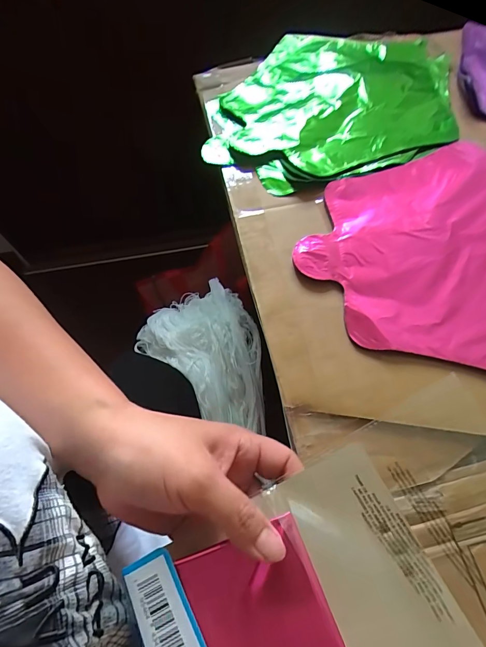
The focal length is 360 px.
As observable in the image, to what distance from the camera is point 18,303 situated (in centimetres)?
24.6

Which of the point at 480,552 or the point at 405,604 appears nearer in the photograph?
the point at 405,604

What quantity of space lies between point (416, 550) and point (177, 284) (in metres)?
0.635

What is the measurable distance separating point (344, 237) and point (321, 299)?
6.2cm

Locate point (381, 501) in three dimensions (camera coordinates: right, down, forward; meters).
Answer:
(0.079, 0.102, 0.206)

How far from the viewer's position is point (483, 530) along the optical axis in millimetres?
218

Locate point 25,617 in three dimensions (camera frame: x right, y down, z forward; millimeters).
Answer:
(-82, 111, 135)

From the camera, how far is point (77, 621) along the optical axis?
15.4cm

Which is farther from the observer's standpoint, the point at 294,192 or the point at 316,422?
the point at 294,192

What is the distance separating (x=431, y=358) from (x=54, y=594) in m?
0.256

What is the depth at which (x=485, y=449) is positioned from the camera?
0.239 meters

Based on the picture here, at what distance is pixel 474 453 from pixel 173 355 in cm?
32.4

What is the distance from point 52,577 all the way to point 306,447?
155 mm

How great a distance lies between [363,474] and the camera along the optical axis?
0.212 meters

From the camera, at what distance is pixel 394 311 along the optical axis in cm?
27.7

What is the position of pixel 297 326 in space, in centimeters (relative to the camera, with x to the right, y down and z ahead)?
(4.2, 0.2, 27.4)

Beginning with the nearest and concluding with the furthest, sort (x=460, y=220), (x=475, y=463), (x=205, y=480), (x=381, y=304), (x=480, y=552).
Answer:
1. (x=205, y=480)
2. (x=480, y=552)
3. (x=475, y=463)
4. (x=381, y=304)
5. (x=460, y=220)

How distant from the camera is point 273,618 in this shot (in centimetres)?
18.2

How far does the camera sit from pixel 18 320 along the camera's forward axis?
23.6cm

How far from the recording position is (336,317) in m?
0.277

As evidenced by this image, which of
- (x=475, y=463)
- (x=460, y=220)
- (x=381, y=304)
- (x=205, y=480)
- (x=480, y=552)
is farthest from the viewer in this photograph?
(x=460, y=220)

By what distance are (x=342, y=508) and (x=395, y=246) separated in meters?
0.209

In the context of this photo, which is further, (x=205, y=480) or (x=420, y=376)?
(x=420, y=376)
